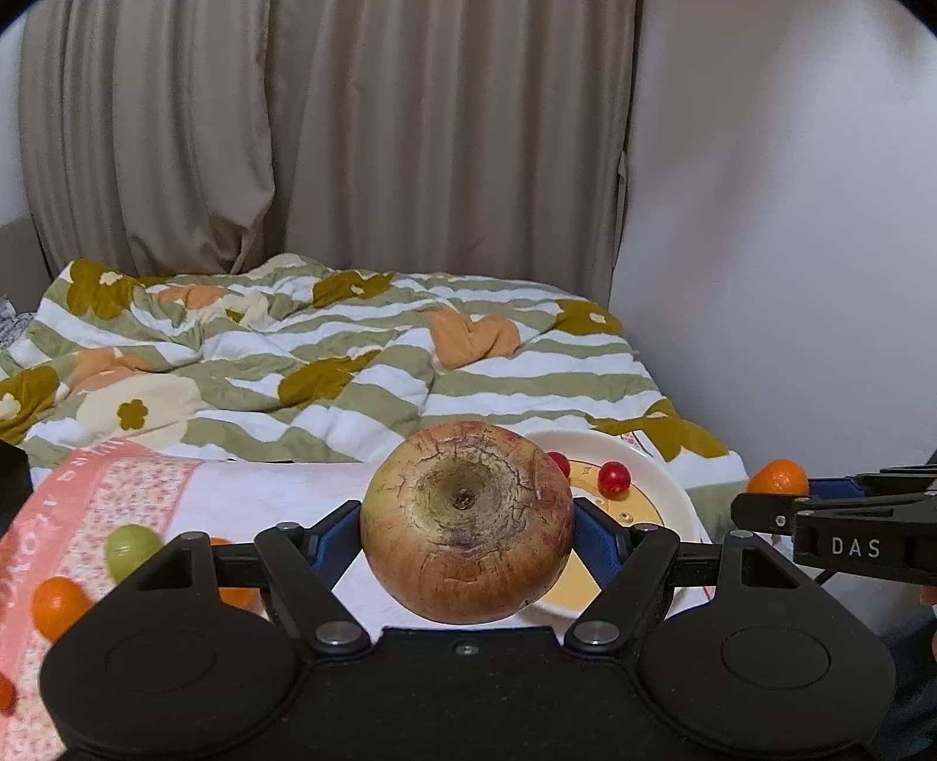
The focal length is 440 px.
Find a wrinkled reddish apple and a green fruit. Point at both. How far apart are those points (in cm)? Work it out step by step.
Wrinkled reddish apple: pixel (467, 513), depth ~ 12.1 cm
Green fruit: pixel (132, 545), depth ~ 23.3 cm
Difference in the image plane ~ 24.9 cm
Depth difference = 23.3 - 12.1 = 11.2 cm
Straight-line distance = sqrt(difference in the image plane**2 + depth difference**2) = sqrt(24.9**2 + 11.2**2) = 27.3 cm
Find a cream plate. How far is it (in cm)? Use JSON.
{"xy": [655, 497], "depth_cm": 36.9}
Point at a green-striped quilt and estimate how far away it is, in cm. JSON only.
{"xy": [300, 360], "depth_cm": 83.4}
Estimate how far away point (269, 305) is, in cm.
101.2
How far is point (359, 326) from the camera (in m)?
0.96
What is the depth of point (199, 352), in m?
0.84
